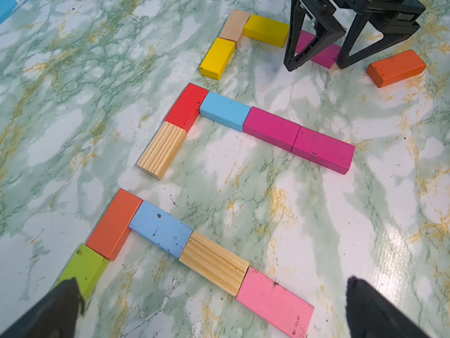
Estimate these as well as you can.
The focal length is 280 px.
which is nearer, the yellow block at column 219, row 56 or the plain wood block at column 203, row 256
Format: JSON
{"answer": "plain wood block"}

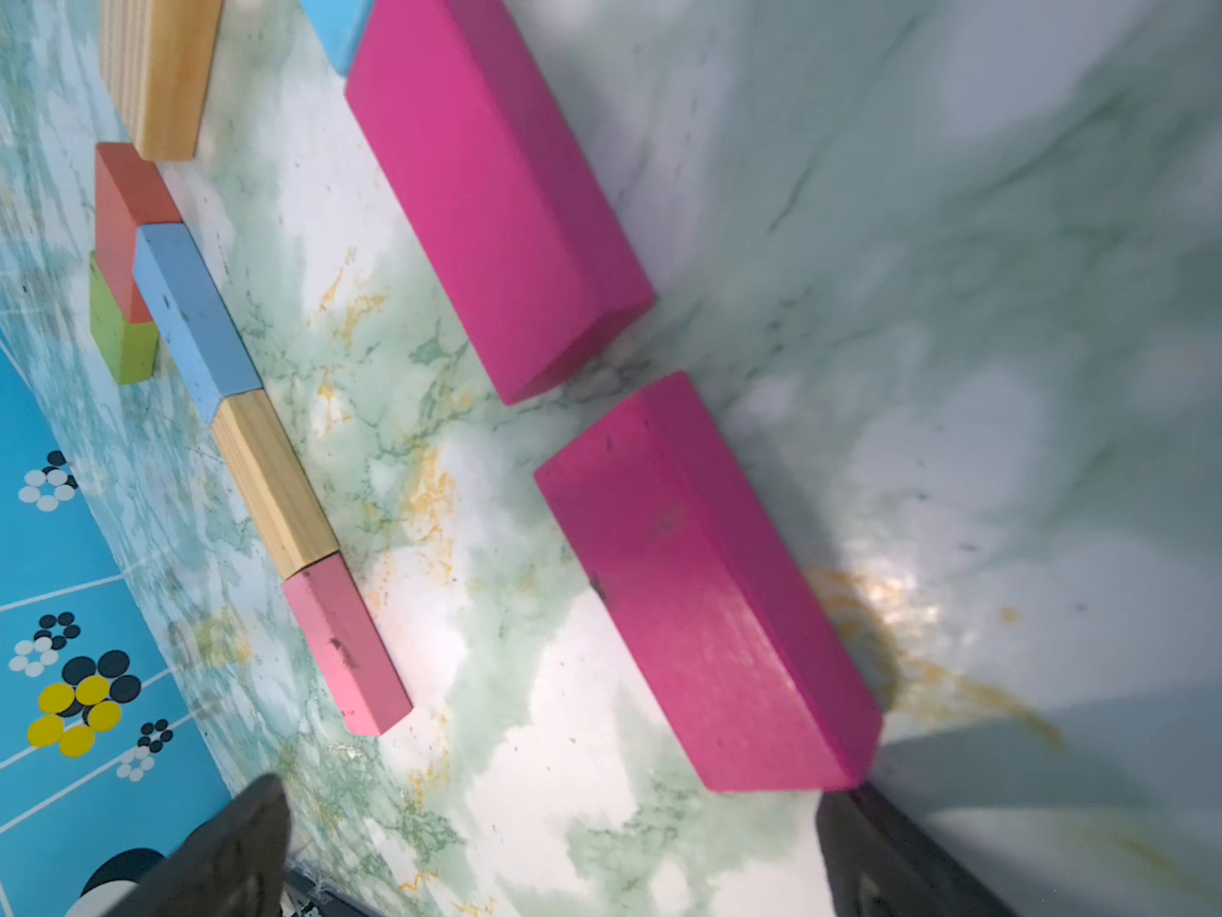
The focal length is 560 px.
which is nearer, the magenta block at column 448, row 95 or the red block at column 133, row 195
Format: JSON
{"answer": "magenta block"}

